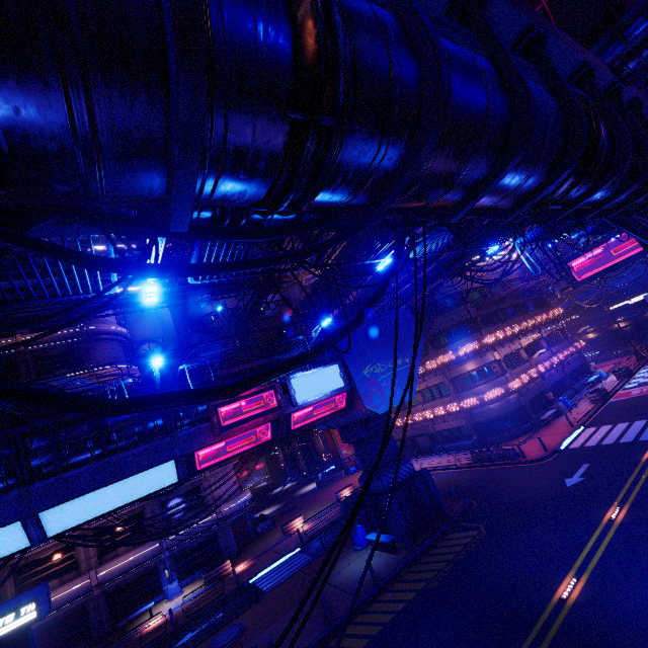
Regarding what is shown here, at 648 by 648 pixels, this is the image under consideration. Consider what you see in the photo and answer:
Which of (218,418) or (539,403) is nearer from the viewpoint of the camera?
(218,418)

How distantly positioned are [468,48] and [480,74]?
1.64 meters

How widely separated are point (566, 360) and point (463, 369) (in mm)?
15450

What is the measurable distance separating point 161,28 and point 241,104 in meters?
0.50

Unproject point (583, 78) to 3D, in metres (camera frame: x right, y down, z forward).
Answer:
(4.43, -4.19, 5.53)

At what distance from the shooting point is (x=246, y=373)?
1686 cm

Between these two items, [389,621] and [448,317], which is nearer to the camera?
[389,621]

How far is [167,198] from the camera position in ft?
7.32

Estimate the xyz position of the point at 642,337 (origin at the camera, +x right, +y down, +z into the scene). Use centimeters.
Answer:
(5224, 224, 5316)

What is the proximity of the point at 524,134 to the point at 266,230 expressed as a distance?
2.92 metres

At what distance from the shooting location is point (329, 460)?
46844mm

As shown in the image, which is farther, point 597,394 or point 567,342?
point 567,342

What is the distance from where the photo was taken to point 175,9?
147 centimetres

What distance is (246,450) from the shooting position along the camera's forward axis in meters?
16.3

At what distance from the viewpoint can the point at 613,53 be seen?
14.1 m

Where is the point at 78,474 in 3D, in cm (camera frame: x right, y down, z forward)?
(-934, 572, 1233)

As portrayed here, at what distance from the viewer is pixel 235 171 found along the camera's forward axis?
234cm

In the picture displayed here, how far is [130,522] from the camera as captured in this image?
13398 millimetres

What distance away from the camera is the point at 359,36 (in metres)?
2.38

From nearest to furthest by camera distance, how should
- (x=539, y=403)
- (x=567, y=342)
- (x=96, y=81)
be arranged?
(x=96, y=81) < (x=539, y=403) < (x=567, y=342)

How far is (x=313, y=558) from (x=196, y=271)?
25.9 meters

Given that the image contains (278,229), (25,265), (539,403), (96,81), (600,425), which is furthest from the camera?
(539,403)

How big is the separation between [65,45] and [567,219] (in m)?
12.6
